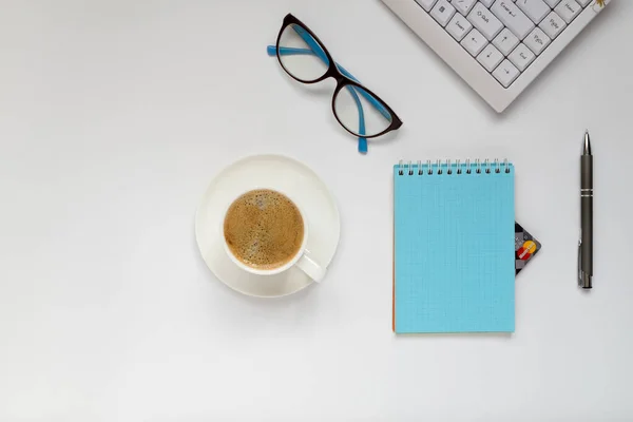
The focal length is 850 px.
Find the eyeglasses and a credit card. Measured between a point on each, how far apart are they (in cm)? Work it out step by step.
Eyeglasses: pixel (347, 89), depth ≈ 72.7 cm
Credit card: pixel (524, 247), depth ≈ 73.6 cm
Difference across the image ≈ 20.5 cm
Depth difference = 73.6 − 72.7 = 0.9 cm
Distance = √(difference across the image² + depth difference²) = √(20.5² + 0.9²) = 20.5 cm
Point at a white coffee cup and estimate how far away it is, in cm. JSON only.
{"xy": [295, 260], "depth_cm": 68.4}
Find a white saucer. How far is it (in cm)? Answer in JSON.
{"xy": [272, 179], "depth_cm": 72.2}
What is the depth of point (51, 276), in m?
0.734
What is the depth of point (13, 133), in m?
0.730
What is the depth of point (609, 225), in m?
0.742
